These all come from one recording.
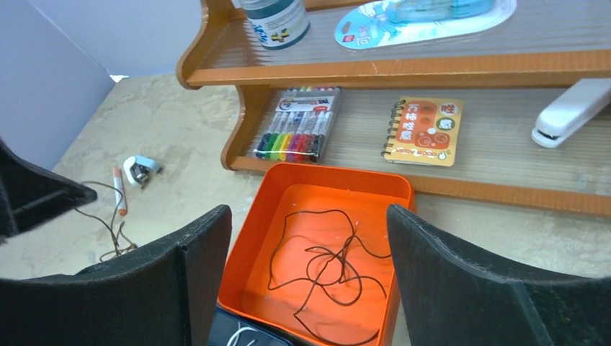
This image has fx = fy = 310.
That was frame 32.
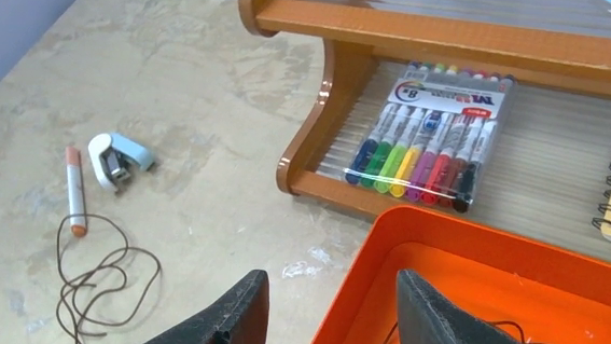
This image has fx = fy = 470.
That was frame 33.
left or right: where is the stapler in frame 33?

Left

